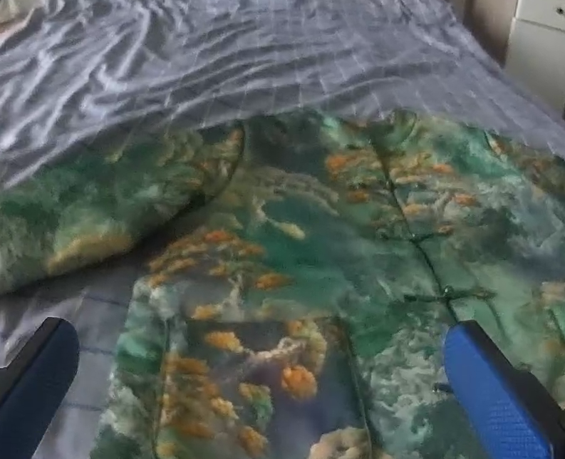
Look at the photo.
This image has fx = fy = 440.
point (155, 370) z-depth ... 29.0 centimeters
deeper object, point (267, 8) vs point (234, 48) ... point (267, 8)
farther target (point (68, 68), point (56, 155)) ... point (68, 68)
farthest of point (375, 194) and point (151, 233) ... point (375, 194)
